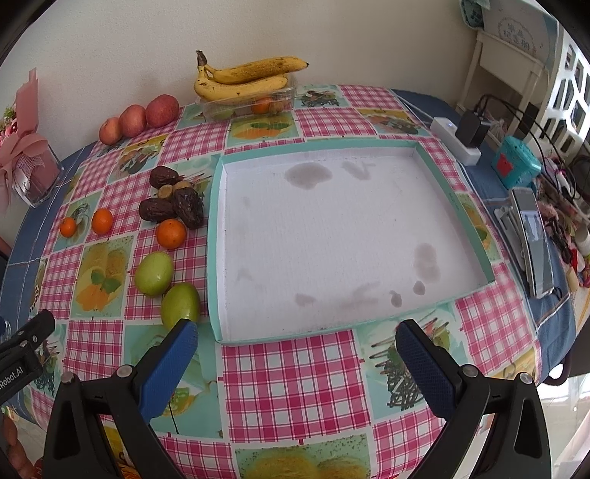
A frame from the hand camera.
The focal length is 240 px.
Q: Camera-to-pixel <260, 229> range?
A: 0.259 m
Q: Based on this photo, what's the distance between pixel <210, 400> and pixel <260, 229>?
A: 0.186 m
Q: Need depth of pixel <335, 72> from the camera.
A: 0.457 m
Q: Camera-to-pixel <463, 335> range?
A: 0.186 m
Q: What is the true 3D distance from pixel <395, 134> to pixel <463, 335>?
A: 0.323 m
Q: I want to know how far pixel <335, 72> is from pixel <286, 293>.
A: 0.527 m
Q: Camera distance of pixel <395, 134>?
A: 0.348 m
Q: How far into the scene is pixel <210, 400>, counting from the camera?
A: 0.165 m
